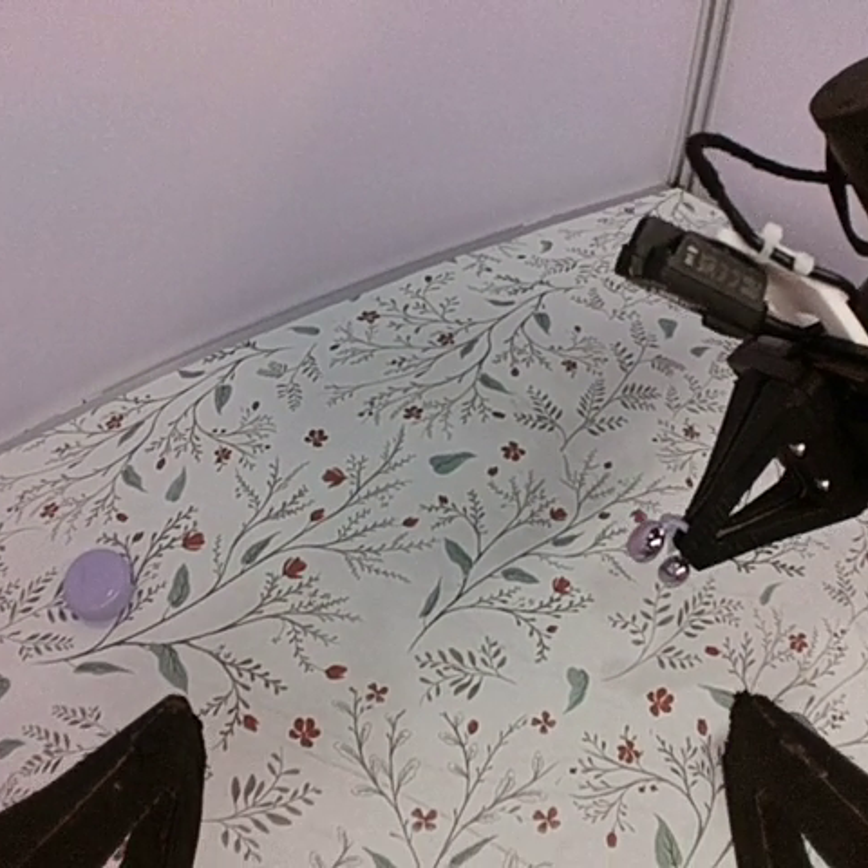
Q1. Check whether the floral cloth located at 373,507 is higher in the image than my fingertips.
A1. Yes

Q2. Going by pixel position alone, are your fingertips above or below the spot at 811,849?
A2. Above

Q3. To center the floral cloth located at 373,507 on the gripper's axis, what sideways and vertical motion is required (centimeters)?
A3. 6.1 centimeters left, then 13.4 centimeters down

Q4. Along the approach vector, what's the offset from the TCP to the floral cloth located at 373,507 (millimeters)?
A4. Approx. 277 millimeters

